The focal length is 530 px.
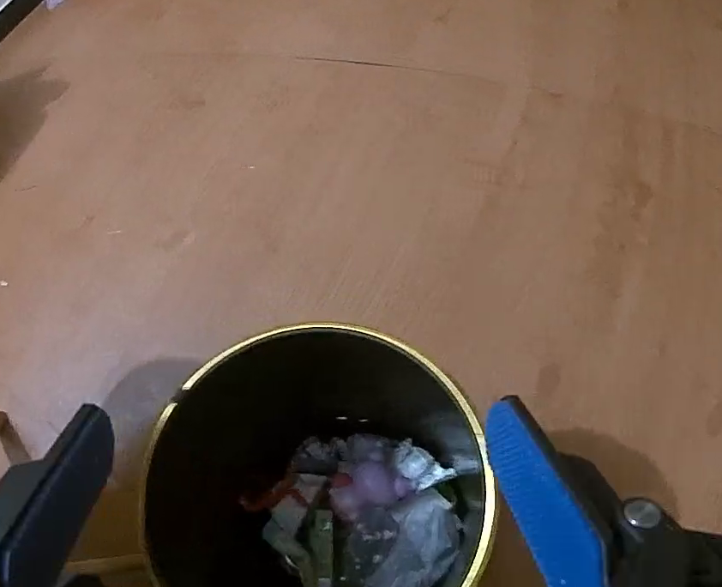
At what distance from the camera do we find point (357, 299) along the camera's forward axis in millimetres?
675

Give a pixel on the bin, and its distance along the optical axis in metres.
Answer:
[163, 533], 0.336 metres

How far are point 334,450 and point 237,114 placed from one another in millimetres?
657

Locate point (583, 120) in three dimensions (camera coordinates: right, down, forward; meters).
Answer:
(0.353, -0.262, 0.738)

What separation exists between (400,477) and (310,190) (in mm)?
462

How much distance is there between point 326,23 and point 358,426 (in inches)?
33.42

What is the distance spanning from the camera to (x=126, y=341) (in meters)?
0.720

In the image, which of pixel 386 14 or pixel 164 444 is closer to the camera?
pixel 164 444

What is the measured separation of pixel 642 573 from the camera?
0.222 ft

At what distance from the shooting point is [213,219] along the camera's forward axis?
795 millimetres

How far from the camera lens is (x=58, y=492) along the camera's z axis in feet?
0.274

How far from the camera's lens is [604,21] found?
841mm

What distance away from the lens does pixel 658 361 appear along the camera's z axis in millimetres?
551

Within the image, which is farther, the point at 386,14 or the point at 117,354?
the point at 386,14

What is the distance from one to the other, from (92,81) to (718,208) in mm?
1365

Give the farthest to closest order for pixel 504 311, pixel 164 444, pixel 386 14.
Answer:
pixel 386 14
pixel 504 311
pixel 164 444

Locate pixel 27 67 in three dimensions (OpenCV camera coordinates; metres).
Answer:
(-1.045, -0.720, 1.315)

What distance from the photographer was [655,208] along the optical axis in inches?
25.32
